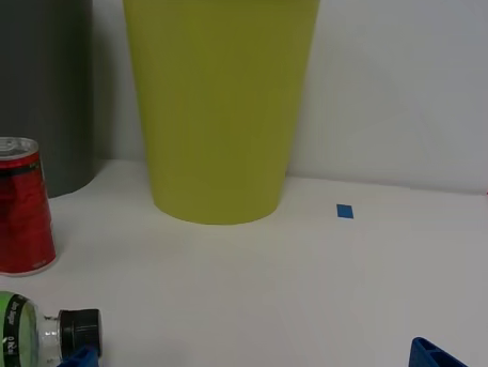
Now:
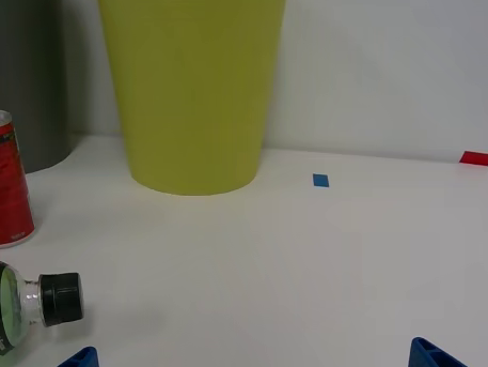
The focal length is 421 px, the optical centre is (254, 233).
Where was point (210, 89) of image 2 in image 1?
[236, 119]
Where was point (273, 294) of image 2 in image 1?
[297, 333]
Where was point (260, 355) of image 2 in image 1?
out of view
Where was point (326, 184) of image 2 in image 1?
[350, 215]
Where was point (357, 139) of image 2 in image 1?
[381, 169]
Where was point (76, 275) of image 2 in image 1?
[96, 312]
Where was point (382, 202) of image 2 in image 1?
[408, 236]
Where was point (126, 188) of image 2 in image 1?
[148, 216]
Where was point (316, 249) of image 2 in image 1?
[341, 285]
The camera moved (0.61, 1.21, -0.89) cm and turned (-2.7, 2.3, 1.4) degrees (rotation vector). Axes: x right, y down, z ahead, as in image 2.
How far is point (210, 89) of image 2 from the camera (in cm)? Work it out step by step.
Match in image 1: (236, 119)
Lens distortion: small
Corrected for the turn = (236, 119) rotated by (2.7, -2.3, -1.4) degrees = (216, 98)
Shift in y = 98 − 89 = 9 px, too small to triangulate
Estimated depth ≈ 40.0 cm
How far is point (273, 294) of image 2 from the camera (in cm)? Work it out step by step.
Match in image 1: (297, 333)
Lens distortion: small
Corrected for the turn = (297, 333) rotated by (2.7, -2.3, -1.4) degrees = (282, 311)
Shift in y = 311 − 294 = 17 px
Pixels from centre = 311 − 233 = 78 px
Depth = (focal length × move down − pixels from centre × move ahead) / shift = (421 × 1.21 − 78 × (-0.89)) / 17 = (509.41 − (-69.42)) / 17 = 578.83 / 17 = 34.0 cm
